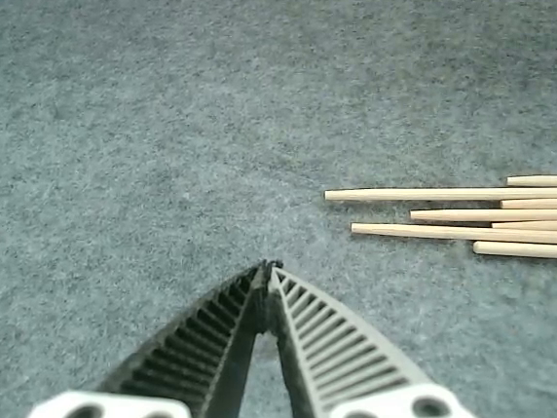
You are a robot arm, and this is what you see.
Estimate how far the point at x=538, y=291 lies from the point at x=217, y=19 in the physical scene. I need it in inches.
I get 10.1 inches.
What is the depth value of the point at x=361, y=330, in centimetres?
The camera is 10.2 centimetres from the point at x=361, y=330.
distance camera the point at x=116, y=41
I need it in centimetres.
Its depth is about 30.8 centimetres.
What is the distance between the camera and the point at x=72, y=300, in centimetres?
Estimated at 20.8 centimetres.
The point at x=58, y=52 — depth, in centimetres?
Looks like 30.8 centimetres.
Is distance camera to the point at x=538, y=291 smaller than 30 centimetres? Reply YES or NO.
YES
